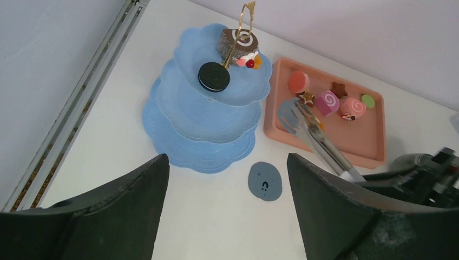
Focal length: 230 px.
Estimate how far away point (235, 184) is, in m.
0.509
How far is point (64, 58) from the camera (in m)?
0.464
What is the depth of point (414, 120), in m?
0.740
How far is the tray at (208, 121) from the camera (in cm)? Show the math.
Physical size ≈ 17.2 cm
Edge pixels: (158, 88), (244, 132)
Size in pixels = sqrt((244 - 158)^2 + (132 - 88)^2) = 97 px
Distance = focal length * physical size / size in pixels = 230 * 17.2 / 97 = 40.8 cm
